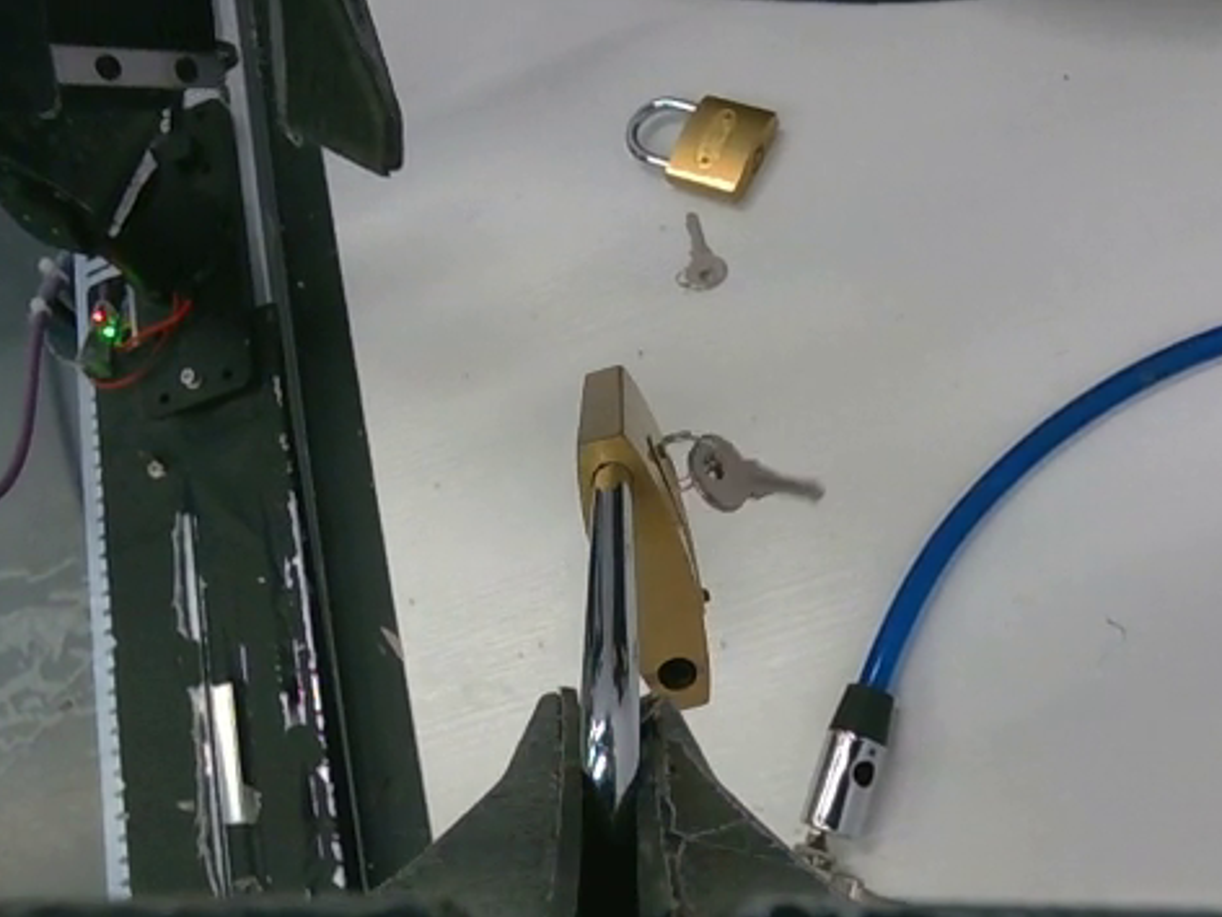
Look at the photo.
Q: Range to the small key located at (708, 270)?
a) 911 mm
b) 490 mm
c) 264 mm
A: b
Q: What width must the gripper clear to close on the small padlock located at (723, 141)?
a) 145 mm
b) 250 mm
c) 49 mm
d) 85 mm
A: c
Q: What distance separates the small padlock located at (723, 141) from the camera?
a) 859 mm
b) 488 mm
A: b
Q: Could you tell me how far apart the small key located at (708, 270) and the small padlock located at (723, 141) really are?
a) 32 mm
b) 16 mm
c) 63 mm
d) 8 mm
A: c
